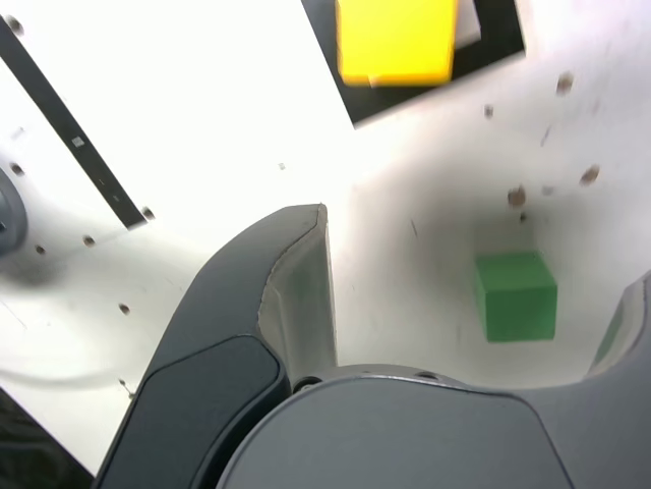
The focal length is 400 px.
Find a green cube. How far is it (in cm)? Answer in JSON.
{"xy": [515, 294], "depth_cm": 23.0}
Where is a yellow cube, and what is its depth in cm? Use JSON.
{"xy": [398, 40], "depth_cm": 13.9}
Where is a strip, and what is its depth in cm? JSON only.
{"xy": [71, 127], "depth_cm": 26.8}
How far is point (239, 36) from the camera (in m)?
0.22
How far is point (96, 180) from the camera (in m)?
0.29
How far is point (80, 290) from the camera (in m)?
0.34
